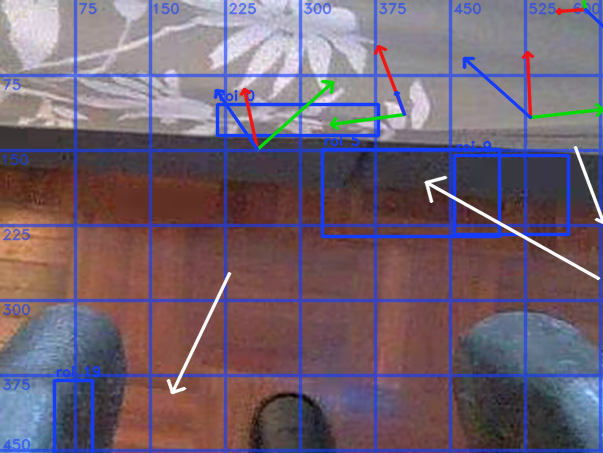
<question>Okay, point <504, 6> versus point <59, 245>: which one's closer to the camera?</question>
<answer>Point <504, 6></answer>
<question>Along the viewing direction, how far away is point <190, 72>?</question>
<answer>39.0 cm</answer>
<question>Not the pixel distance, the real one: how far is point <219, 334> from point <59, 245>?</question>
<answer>17.2 cm</answer>
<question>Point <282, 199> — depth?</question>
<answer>70.0 cm</answer>
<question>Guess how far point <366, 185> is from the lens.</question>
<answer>68.8 cm</answer>
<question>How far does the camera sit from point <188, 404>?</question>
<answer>66.8 cm</answer>
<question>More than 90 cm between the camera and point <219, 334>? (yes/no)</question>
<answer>No</answer>
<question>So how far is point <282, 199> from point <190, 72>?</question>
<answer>31.7 cm</answer>
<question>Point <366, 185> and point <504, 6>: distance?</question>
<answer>36.3 cm</answer>
